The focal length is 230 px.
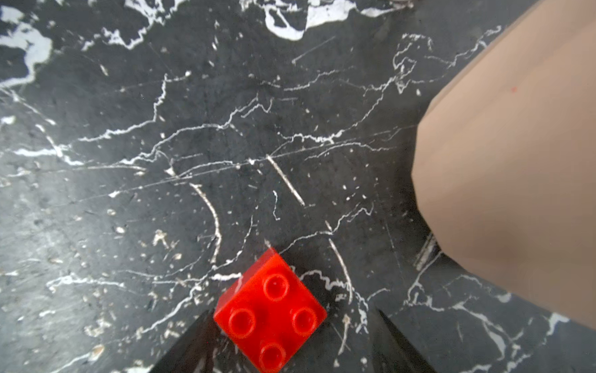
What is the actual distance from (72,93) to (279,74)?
0.291ft

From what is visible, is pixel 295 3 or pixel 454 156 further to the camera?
pixel 295 3

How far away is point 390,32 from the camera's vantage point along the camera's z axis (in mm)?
130

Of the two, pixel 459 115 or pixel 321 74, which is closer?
pixel 459 115

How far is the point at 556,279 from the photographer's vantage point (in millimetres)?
68

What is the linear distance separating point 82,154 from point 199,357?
0.09 meters

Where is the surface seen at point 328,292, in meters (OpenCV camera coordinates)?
(0.015, 0.049, 0.109)

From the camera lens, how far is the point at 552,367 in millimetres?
135

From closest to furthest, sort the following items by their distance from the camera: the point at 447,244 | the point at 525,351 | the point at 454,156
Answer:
1. the point at 454,156
2. the point at 447,244
3. the point at 525,351

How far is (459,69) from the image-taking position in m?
0.14

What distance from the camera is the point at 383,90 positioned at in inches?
4.95

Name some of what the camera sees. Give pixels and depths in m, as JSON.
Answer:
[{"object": "tan pot", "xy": [521, 164], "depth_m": 0.066}]

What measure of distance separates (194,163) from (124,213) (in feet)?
0.11

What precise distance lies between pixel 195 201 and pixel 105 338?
0.06 m

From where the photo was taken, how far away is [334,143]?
0.12 m

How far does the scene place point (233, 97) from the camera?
108 mm

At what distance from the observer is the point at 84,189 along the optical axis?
0.09m

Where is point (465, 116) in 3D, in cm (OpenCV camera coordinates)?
(6.4, -2.5, 8.8)
